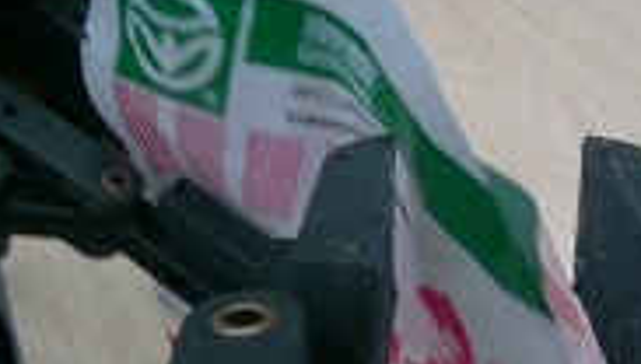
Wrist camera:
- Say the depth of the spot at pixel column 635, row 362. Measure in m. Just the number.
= 0.077
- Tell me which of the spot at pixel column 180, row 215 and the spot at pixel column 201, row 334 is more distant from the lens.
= spot at pixel column 180, row 215
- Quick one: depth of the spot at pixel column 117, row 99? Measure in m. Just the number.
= 0.147
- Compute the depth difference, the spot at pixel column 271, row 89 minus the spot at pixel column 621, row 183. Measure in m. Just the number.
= 0.047
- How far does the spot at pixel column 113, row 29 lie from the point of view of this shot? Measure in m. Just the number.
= 0.138
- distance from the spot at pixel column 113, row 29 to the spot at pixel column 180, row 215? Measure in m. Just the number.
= 0.035
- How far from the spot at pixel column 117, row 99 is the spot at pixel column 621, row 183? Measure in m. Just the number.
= 0.096
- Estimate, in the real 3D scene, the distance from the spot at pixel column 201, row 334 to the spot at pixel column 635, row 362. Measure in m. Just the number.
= 0.044
